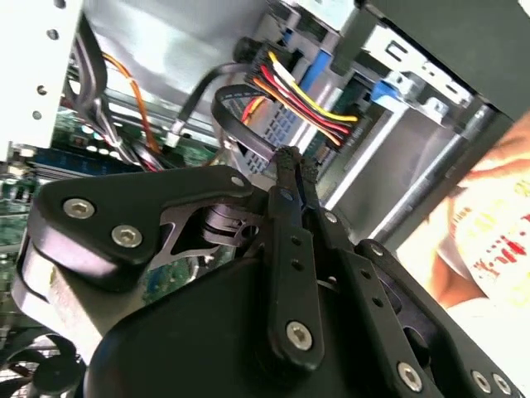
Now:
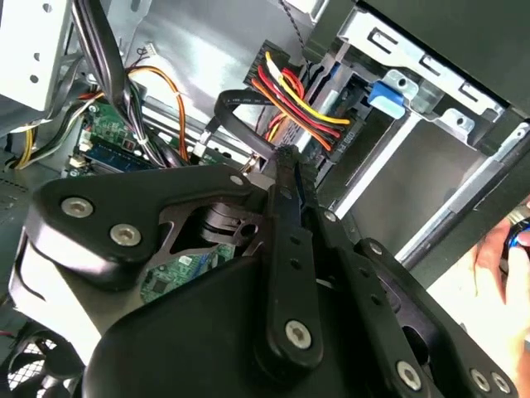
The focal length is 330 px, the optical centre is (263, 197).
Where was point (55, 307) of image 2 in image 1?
on the gripper
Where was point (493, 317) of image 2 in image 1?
[418, 237]
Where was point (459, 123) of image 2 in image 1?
[436, 108]
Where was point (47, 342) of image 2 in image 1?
[26, 363]
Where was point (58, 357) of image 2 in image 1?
[48, 373]
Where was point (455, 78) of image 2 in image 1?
[445, 77]
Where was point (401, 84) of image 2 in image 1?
[398, 81]
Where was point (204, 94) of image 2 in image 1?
[157, 76]
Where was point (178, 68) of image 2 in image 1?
[122, 47]
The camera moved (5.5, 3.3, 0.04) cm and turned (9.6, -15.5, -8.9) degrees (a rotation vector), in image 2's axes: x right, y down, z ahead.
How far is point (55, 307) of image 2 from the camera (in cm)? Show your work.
Same point in image 1: it moves with the camera, so can't triangulate
Depth ≈ 7.0 cm
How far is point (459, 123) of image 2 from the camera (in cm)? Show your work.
Same point in image 1: (436, 108)
Lens distortion: small
Corrected for the turn = (436, 108) rotated by (-9.6, 15.5, 8.9) degrees = (575, 193)
Disparity in x = 575 - 459 = 116 px
Pixels from centre = 575 - 263 = 312 px
Depth = (focal length * move right - pixels from centre * move ahead) / disparity = (330 * 5.5 - 312 * 0.04) / 116 = (1815 - 12.48) / 116 = 1802.52 / 116 = 15.5 cm
